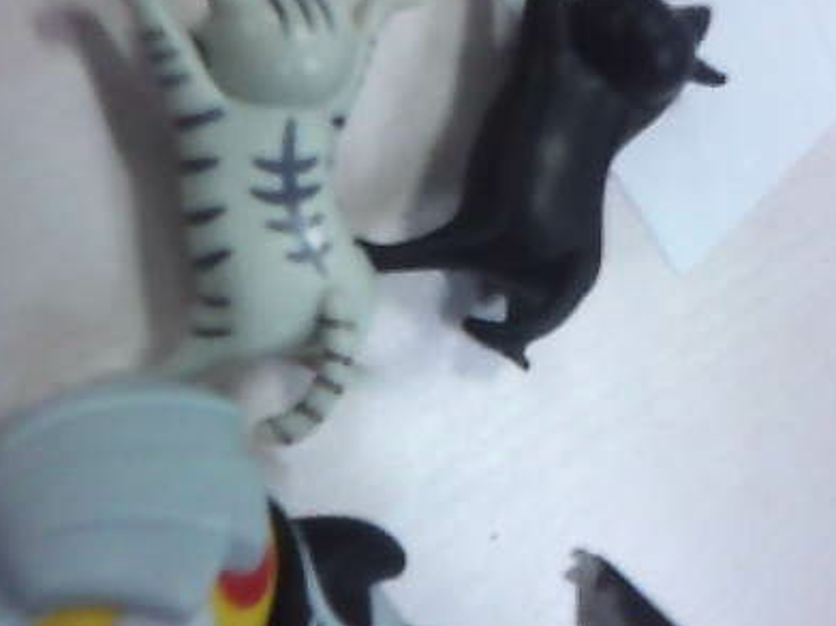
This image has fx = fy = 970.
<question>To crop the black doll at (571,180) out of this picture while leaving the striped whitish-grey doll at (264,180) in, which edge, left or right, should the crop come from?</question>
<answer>Right</answer>
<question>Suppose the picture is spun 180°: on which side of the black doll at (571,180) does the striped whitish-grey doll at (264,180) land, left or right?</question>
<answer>Right</answer>
